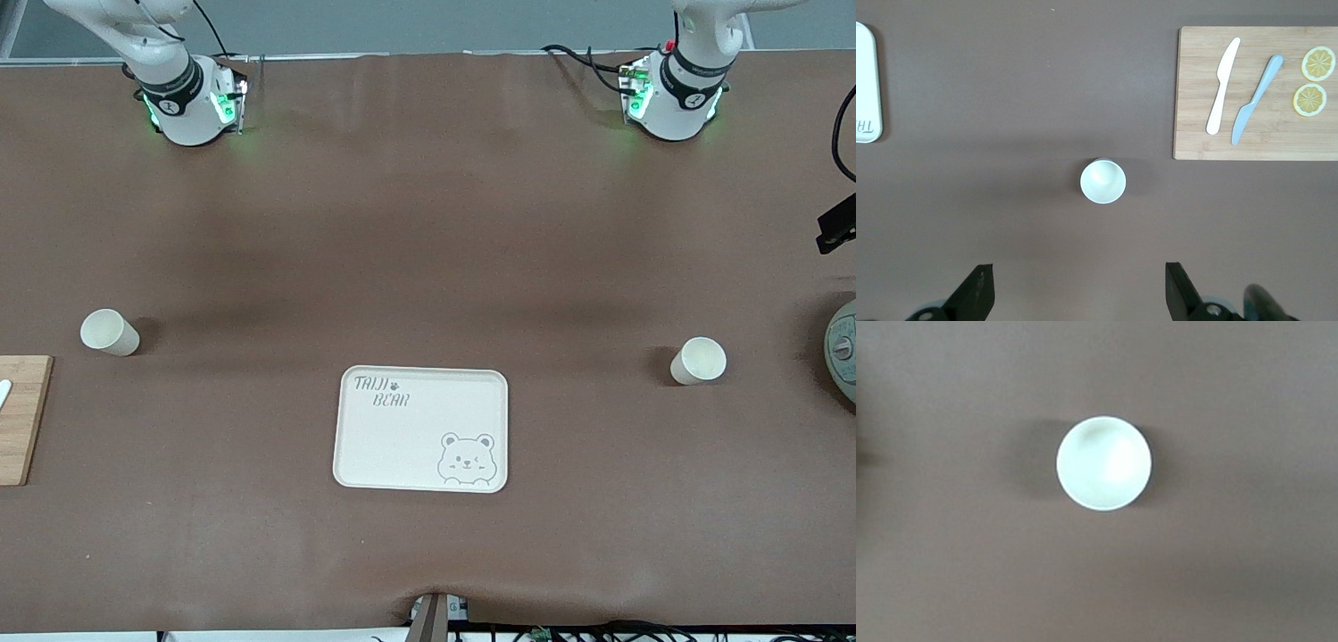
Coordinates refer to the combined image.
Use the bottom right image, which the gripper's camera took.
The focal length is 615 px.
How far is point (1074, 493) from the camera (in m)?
0.519
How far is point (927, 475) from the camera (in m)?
0.595
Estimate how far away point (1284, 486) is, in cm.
58.1
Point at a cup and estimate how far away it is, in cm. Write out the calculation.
Location: (1103, 460)
Edge pixels: (1058, 448), (1150, 479)
Apparent size = √((1150 − 1058)² + (479 − 448)²) = 97 px
Real size ≈ 8.1 cm
Depth = focal length × real size ÷ apparent size = 615 × 8.1 ÷ 97 = 51.4 cm
